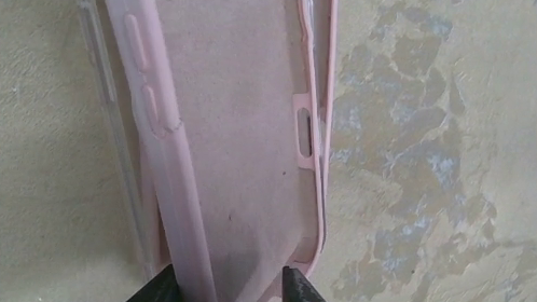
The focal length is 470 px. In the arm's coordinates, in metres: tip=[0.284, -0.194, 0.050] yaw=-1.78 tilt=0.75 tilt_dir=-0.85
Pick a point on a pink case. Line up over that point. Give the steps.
Pink case: pixel (208, 9)
Where the gripper would land: (233, 275)
Gap right in the image: about -0.007 m
Gap up in the image: about 0.079 m
Image right, in the arm's axes = (cos(yaw), sin(yaw)) = (cos(-1.78), sin(-1.78)) = (-0.208, -0.978)
Image up, in the arm's axes = (-sin(yaw), cos(yaw)) = (0.978, -0.208)
Move = gap right * image right + gap up * image up = -0.007 * (-0.208, -0.978) + 0.079 * (0.978, -0.208) = (0.079, -0.010) m
Target = tip + move = (0.284, -0.194) + (0.079, -0.010) = (0.363, -0.204) m
Distance to move = sqrt(0.079^2 + (-0.010)^2) = 0.080 m
Lined up before the move (within 0.02 m)? 0.080 >= 0.02, so no
